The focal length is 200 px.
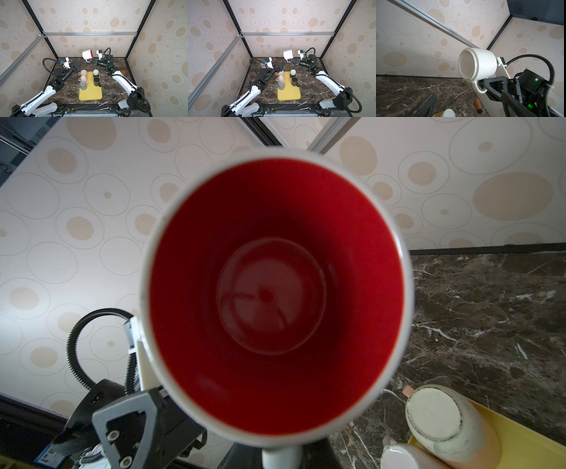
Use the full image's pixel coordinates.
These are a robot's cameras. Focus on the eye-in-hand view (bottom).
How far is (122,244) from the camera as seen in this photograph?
0.572 meters

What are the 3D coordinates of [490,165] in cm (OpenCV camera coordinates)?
(37.4, -21.2, 35.5)

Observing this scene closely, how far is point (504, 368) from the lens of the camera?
319 mm

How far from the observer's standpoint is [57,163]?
1.665 ft

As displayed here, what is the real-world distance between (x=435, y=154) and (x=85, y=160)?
842 mm

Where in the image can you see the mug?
(275,294)

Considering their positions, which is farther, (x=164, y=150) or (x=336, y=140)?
(x=164, y=150)

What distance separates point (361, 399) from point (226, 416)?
43 mm

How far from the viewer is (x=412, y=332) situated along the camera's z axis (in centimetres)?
47.1

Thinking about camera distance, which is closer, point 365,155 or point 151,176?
point 365,155

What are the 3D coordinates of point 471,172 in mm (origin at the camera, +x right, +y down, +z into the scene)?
(366, -215, 382)

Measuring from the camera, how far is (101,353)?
1.932 ft

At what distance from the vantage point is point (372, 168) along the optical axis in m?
0.517

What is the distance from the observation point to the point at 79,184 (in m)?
0.526

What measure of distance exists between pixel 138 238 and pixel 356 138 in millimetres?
644

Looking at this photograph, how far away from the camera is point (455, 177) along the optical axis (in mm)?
406

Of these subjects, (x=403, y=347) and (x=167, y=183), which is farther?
(x=167, y=183)
